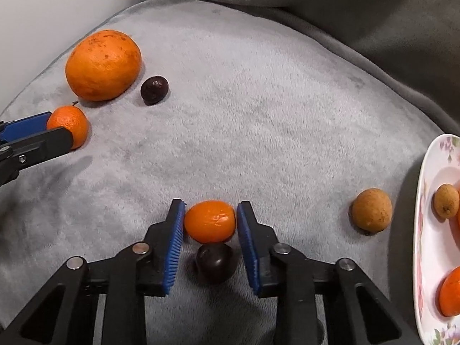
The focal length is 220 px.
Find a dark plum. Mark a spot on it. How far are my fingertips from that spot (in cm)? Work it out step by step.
Where the fingertips would meet: at (210, 211), depth ≈ 12.9 cm
Dark plum: at (154, 89), depth ≈ 16.6 cm
Forward = object depth - fingertip depth = 16.6 - 12.9 = 3.7 cm
Right of the fingertips ≈ -4.4 cm
Down from the fingertips ≈ -8.5 cm
Distance = √(forward² + right² + down²) = √(3.7² + (-4.4)² + (-8.5)²) = 10.3 cm
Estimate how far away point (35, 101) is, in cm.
19.9
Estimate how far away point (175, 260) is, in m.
0.082
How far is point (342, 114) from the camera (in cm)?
15.1
